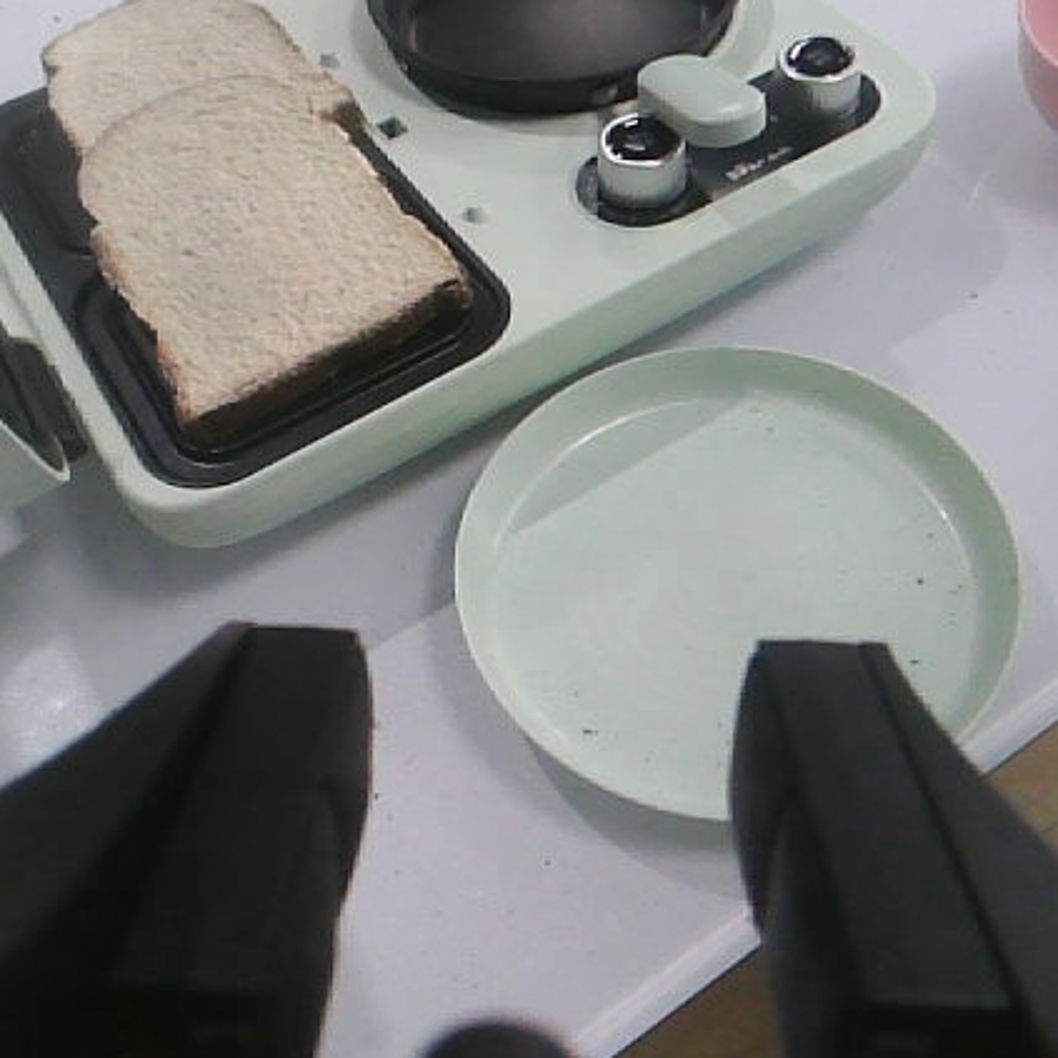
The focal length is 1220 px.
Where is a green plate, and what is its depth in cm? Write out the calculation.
Position in the image: (699, 503)
Edge pixels: (475, 662), (983, 478)
Span in the image = √((983 - 475)² + (662 - 478)²) = 540 px
Real span ≈ 18.5 cm
Distance from the camera = focal length · real span / span in the image = 1220 · 18.5 / 540 = 41.8 cm
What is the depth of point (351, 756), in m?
0.107
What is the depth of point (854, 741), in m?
0.096
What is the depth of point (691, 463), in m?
0.453
